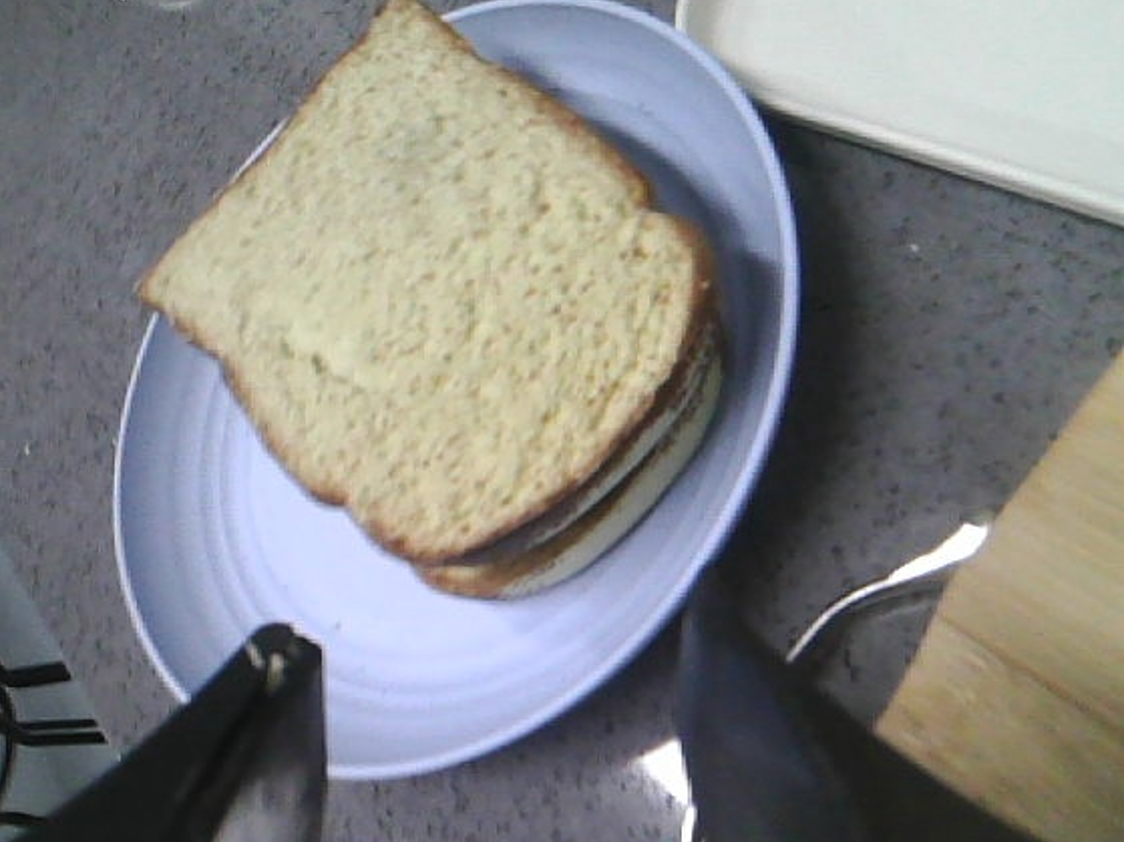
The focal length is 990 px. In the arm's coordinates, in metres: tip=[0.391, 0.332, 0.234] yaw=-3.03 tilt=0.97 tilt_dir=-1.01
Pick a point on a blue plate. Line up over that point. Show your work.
Blue plate: at (377, 652)
Spot straight below the gripper: (809, 785)
Error right in the image ≈ -0.109 m
Error up in the image ≈ 0.041 m
Image right, in the arm's axes = (cos(yaw), sin(yaw)) = (cos(-3.03), sin(-3.03)) = (-0.994, -0.111)
Image up, in the arm's axes = (-sin(yaw), cos(yaw)) = (0.111, -0.994)
Move = error right * image right + error up * image up = -0.109 * (-0.994, -0.111) + 0.041 * (0.111, -0.994) = (0.113, -0.029) m
Target = tip + move = (0.391, 0.332) + (0.113, -0.029) = (0.504, 0.303) m
Distance to move = sqrt(0.113^2 + (-0.029)^2) = 0.117 m
Lined up already (within 0.02 m)? 0.117 >= 0.02, so no
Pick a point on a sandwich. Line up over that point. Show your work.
Sandwich: at (443, 290)
Spot straight below the gripper: (809, 785)
Error right in the image ≈ -0.047 m
Error up in the image ≈ 0.106 m
Image right, in the arm's axes = (cos(yaw), sin(yaw)) = (cos(-3.03), sin(-3.03)) = (-0.994, -0.111)
Image up, in the arm's axes = (-sin(yaw), cos(yaw)) = (0.111, -0.994)
Move = error right * image right + error up * image up = -0.047 * (-0.994, -0.111) + 0.106 * (0.111, -0.994) = (0.058, -0.100) m
Target = tip + move = (0.391, 0.332) + (0.058, -0.100) = (0.449, 0.232) m
Distance to move = sqrt(0.058^2 + (-0.100)^2) = 0.116 m
Lined up already (within 0.02 m)? 0.116 >= 0.02, so no
